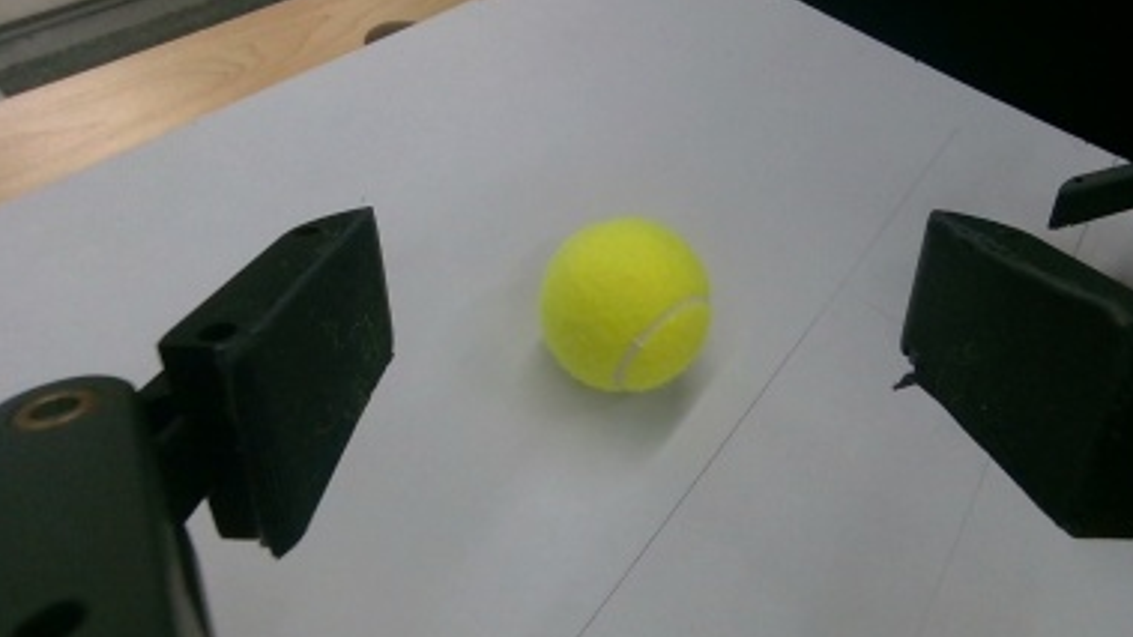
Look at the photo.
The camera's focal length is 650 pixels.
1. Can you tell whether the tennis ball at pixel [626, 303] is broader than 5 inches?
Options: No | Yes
No
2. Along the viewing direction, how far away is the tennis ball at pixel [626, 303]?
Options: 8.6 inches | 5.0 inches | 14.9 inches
8.6 inches
